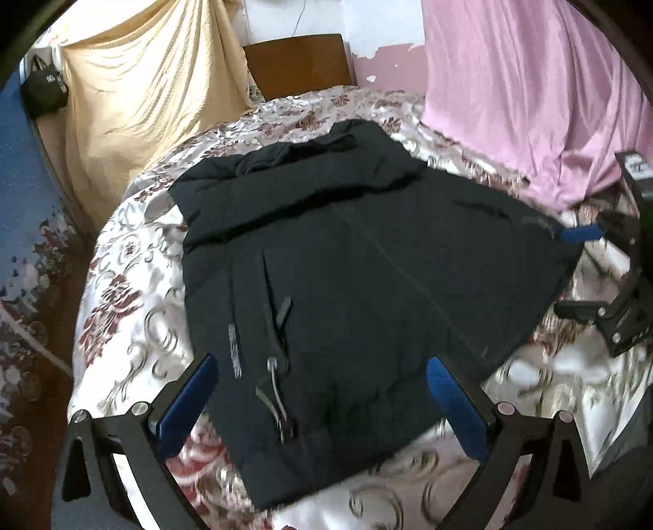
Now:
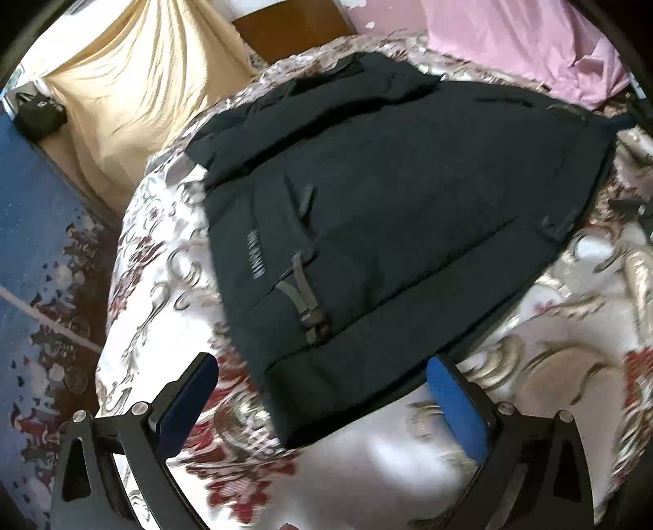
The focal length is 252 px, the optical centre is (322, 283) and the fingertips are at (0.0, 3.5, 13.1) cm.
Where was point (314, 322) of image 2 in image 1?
[286, 427]
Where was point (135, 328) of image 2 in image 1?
[113, 382]
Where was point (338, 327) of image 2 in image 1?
[303, 432]
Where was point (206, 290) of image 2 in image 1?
[182, 359]
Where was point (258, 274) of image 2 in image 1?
[237, 373]
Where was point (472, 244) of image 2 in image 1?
[417, 371]
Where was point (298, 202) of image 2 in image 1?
[275, 308]
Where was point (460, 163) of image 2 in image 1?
[425, 284]
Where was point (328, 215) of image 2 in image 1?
[301, 329]
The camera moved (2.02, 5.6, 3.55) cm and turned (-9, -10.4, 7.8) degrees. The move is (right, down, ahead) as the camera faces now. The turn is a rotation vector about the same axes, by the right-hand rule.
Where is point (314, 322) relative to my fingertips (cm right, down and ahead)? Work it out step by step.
Same point in image 1: (286, 427)
Lens distortion: too large to triangulate
Depth by eye ~ 13.5 cm
Right of the camera = (x - centre x) * depth / focal length = (314 - 322) * 13.5 / 252 = -0.4 cm
Down from the camera = (y - centre y) * depth / focal length = (322 - 283) * 13.5 / 252 = 2.1 cm
From the fingertips = (right, down, depth) - fingertips = (-0.4, 2.1, 13.5) - (0.0, 3.5, 13.1) = (-0.4, -1.4, 0.4) cm
Is that point where the fingertips would close? maybe
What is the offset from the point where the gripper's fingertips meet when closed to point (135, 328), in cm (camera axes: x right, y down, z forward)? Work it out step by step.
Same point in image 1: (113, 382)
Lens distortion: too large to triangulate
Depth by eye ~ 21.6 cm
Right of the camera ~ -20.4 cm
Down from the camera ~ 4.9 cm
From the fingertips = (right, down, depth) - fingertips = (-20.4, 4.9, 21.6) - (0.0, 3.5, 13.1) = (-20.4, 1.4, 8.5) cm
Is that point where the fingertips would close? no
